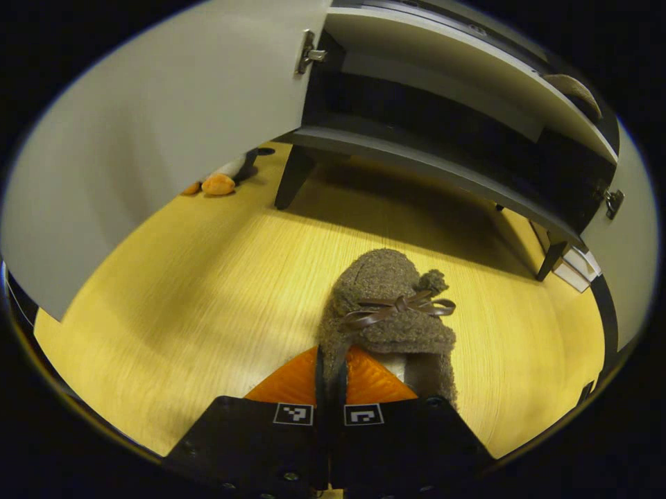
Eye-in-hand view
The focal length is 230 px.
Prompt: The spot at pixel 364,224 nearer to the lens than the fuzzy brown shoe at pixel 391,305?
Response: No.

Prompt: The spot at pixel 306,106 nearer to the lens than the spot at pixel 217,132?
Response: No.

Prompt: The spot at pixel 256,249 nearer to the lens than the spot at pixel 329,213?
Response: Yes.

Prompt: The spot at pixel 397,154 nearer to the lens than the spot at pixel 288,371?
Response: No.

Prompt: Work out how far the spot at pixel 217,132 is from the fuzzy brown shoe at pixel 391,305.
Response: 5.9 inches.

